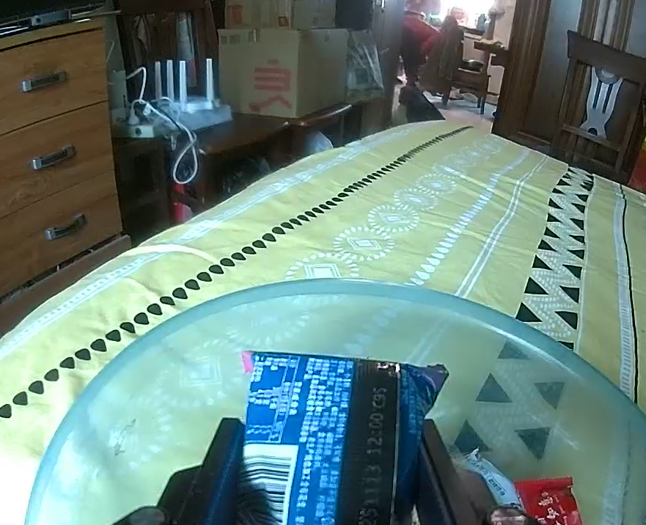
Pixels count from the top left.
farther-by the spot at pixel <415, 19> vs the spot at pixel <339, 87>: 202.2 cm
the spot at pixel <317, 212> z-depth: 62.2 cm
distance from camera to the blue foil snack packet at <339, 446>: 9.3 cm
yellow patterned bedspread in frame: 1
